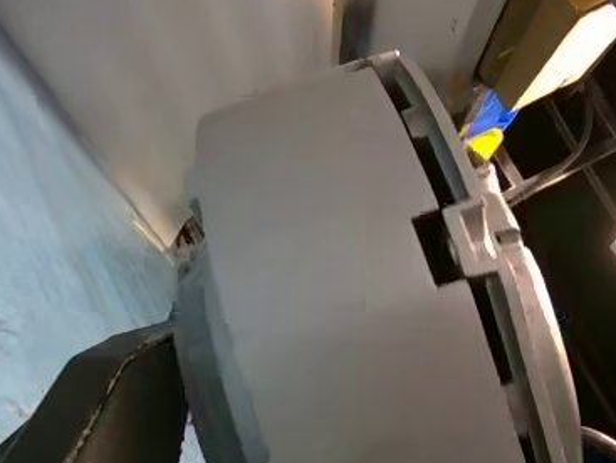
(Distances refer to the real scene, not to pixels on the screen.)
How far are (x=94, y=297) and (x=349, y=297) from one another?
46.3 centimetres

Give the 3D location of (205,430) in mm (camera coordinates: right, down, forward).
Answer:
(-13, 25, 83)

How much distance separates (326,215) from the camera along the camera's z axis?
0.261ft

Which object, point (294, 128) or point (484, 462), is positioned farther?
point (294, 128)

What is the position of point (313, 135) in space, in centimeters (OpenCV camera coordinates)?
(0.1, -1.3, 8.9)

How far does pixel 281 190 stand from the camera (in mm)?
83

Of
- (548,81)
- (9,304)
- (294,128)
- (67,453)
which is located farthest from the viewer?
(548,81)

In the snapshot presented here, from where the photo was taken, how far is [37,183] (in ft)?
1.719

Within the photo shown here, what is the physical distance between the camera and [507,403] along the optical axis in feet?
0.226

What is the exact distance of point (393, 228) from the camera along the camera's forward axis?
0.077m

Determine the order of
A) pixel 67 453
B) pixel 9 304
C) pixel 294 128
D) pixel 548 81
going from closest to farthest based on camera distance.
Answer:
pixel 67 453, pixel 294 128, pixel 9 304, pixel 548 81

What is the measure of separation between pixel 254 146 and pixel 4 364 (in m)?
0.232

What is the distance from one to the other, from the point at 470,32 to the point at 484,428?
806mm

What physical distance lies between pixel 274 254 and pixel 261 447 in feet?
0.073

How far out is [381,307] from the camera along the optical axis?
0.072 meters

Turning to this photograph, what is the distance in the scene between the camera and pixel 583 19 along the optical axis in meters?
0.735

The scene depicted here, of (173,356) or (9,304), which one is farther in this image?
(9,304)

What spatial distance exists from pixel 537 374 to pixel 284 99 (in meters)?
0.052

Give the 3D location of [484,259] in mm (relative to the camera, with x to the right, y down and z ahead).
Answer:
(20, 3, 73)

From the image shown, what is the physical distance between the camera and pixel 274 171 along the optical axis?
85 mm

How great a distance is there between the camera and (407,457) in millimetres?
69

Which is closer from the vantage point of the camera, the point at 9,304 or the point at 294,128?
the point at 294,128
